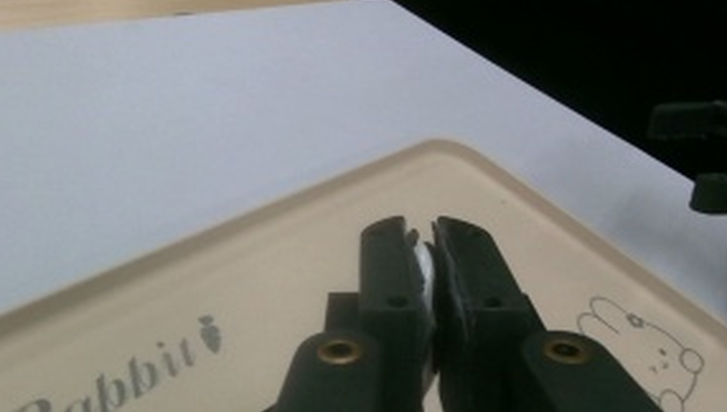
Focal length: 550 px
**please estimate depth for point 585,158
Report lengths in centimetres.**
Roughly 48.8 centimetres from the viewpoint.

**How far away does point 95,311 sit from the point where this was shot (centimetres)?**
Around 23.4 centimetres.

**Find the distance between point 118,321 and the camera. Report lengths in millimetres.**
About 233 millimetres from the camera.

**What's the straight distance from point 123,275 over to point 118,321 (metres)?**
0.022 metres

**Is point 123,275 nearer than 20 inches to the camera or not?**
yep

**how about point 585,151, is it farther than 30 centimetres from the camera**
yep

